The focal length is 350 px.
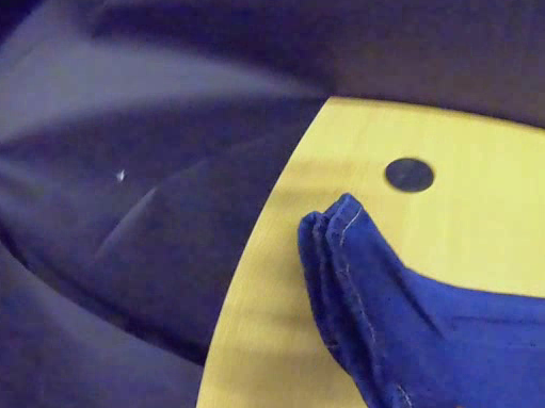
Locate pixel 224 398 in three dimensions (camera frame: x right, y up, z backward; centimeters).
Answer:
(-6.2, -18.4, -26.1)

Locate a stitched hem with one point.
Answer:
(335, 223)

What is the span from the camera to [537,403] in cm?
15.7

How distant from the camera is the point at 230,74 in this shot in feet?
1.357

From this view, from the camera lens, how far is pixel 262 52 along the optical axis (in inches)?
15.08

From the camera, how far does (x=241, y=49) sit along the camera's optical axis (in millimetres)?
385

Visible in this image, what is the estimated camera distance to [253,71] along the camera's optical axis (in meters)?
0.412

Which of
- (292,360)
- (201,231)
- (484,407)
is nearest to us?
(484,407)

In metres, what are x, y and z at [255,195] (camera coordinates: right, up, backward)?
(-0.025, 0.014, -0.495)

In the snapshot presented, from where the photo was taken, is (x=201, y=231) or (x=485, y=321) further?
(x=201, y=231)

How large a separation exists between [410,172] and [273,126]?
218mm

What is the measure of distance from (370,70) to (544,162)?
24.8 cm

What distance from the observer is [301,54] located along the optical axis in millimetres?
371

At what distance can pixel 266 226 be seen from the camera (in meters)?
0.364

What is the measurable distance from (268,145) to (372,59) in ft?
0.683

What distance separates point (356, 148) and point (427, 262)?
185 mm

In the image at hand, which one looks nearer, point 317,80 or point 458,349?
point 458,349

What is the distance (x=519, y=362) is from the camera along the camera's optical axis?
187 millimetres

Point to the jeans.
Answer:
(522, 361)
